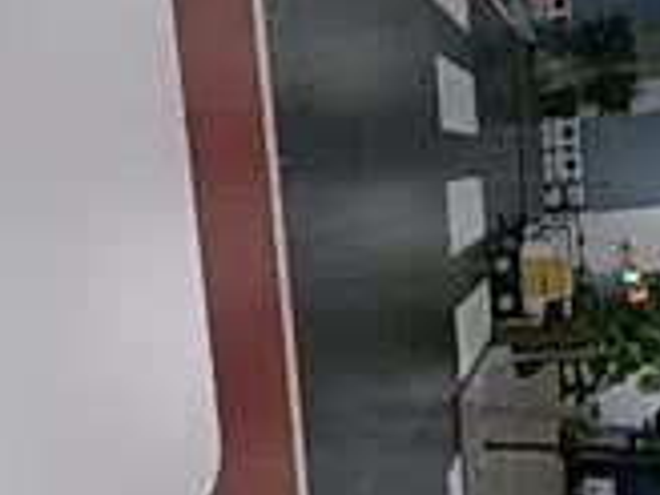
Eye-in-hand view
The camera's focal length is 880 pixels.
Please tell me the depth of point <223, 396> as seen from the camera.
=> 2.65 m
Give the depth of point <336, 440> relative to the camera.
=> 3.69 m
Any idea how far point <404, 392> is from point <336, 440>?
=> 1.27 m
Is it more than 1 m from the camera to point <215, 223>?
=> yep
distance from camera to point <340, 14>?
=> 4.19 m
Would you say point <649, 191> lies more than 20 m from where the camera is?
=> nope
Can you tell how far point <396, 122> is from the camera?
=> 5.18 m
